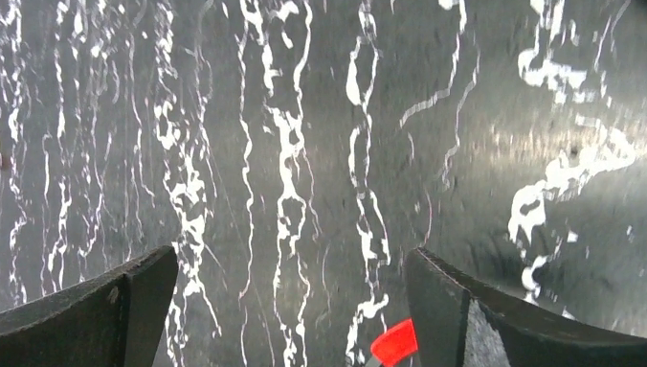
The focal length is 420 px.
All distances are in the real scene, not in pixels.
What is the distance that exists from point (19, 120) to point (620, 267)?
62.9 centimetres

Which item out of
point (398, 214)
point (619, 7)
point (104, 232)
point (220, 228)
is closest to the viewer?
point (619, 7)

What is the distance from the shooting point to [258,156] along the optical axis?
11.98 inches

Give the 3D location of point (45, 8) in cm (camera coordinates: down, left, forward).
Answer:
(-20.4, 32.5, 48.1)

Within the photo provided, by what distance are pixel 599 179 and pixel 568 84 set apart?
47 mm

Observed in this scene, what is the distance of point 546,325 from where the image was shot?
0.075 m

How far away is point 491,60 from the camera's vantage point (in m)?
0.222

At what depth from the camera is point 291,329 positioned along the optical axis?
0.938 feet

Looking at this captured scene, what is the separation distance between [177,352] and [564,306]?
0.299 m

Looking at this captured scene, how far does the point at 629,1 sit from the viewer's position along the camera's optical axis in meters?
0.192

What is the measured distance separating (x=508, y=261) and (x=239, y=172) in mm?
194

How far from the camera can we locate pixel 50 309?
8.3cm

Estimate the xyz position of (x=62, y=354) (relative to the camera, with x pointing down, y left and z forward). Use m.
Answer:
(0.032, 0.050, 0.075)

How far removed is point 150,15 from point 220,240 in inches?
8.50

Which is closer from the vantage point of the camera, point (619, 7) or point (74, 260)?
point (619, 7)

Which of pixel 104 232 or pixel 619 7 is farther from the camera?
pixel 104 232

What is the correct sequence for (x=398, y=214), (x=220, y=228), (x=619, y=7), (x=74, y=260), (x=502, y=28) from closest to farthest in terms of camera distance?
1. (x=619, y=7)
2. (x=502, y=28)
3. (x=398, y=214)
4. (x=220, y=228)
5. (x=74, y=260)

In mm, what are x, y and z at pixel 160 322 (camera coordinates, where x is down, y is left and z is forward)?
(44, 52, 128)

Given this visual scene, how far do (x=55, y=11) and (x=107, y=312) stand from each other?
1.660 ft

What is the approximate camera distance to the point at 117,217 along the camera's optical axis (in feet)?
1.309

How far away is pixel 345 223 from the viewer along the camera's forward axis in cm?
26.5

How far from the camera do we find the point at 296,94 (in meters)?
0.288

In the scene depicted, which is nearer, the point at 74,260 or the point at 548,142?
the point at 548,142
